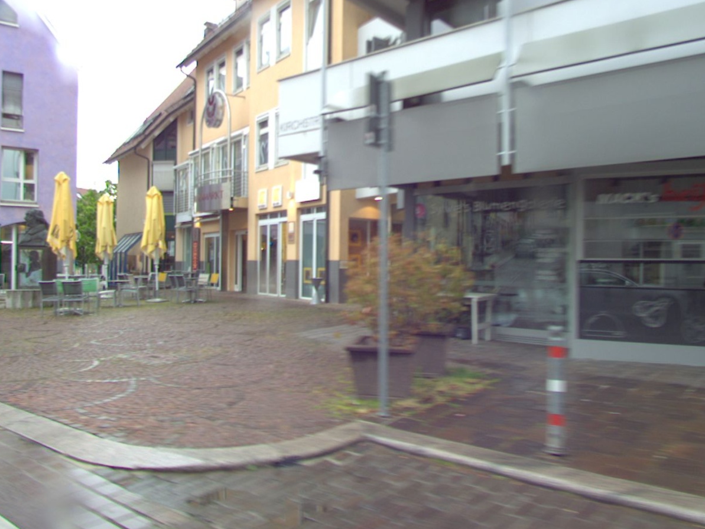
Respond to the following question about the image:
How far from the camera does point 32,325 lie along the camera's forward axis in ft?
40.0

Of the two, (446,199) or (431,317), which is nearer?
(431,317)

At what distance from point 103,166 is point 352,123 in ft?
106

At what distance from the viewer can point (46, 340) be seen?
1009 cm

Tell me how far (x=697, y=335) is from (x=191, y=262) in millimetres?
25074

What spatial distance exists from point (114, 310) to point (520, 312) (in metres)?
11.0

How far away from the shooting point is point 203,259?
26.3 meters

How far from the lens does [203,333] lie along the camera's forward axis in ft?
35.3

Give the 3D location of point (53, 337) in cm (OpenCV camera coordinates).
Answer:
(-544, 129, 1049)

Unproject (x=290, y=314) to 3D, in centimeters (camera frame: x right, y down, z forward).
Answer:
(-150, 116, 1418)

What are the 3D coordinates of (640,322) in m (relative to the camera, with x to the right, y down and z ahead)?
(3.78, 0.73, 7.96)

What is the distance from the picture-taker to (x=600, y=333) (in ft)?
26.7

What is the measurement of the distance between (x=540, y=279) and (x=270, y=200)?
39.5 feet

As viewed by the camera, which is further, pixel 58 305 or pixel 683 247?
pixel 58 305

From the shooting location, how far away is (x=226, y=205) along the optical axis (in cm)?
2094

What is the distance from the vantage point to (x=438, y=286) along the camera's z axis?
234 inches

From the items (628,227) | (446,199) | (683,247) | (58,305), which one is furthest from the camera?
(58,305)

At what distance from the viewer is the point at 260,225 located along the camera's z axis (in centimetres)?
2105

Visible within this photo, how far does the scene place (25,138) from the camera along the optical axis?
2251 cm

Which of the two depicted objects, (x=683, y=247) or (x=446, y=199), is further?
(x=446, y=199)

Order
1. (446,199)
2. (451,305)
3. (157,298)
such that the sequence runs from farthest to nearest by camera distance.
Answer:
(157,298), (446,199), (451,305)

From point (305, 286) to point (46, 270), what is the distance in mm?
7585

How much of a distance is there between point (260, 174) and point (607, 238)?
13721 millimetres
